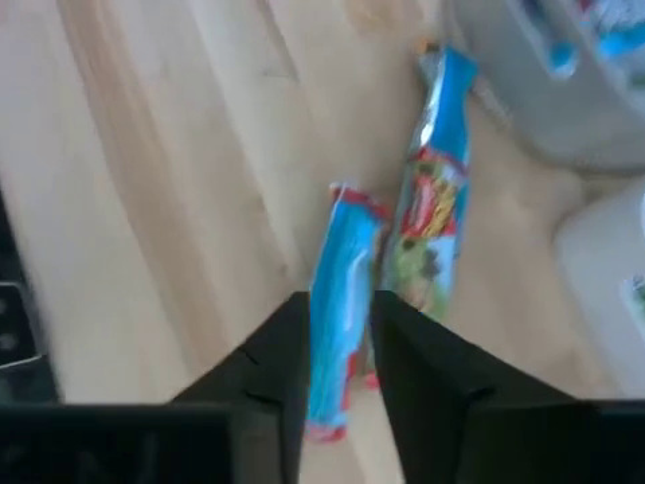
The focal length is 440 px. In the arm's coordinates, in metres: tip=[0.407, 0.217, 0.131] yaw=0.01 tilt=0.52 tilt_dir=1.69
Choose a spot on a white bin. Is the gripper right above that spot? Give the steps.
White bin: pixel (604, 249)
Where the gripper would land: (343, 309)
Offset right in the image ≈ 0.123 m
Offset up in the image ≈ 0.028 m
Image right, in the arm's axes = (cos(yaw), sin(yaw)) = (cos(0.01), sin(0.01)) = (1.000, 0.010)
Image up, in the arm's axes = (-sin(yaw), cos(yaw)) = (-0.010, 1.000)
Move = offset right * image right + offset up * image up = 0.123 * (1.000, 0.010) + 0.028 * (-0.010, 1.000) = (0.123, 0.029) m
Target = tip + move = (0.407, 0.217) + (0.123, 0.029) = (0.530, 0.246) m
Distance to move = sqrt(0.123^2 + 0.029^2) = 0.126 m
Lined up (within 0.02 m)? 0.126 >= 0.02, so no
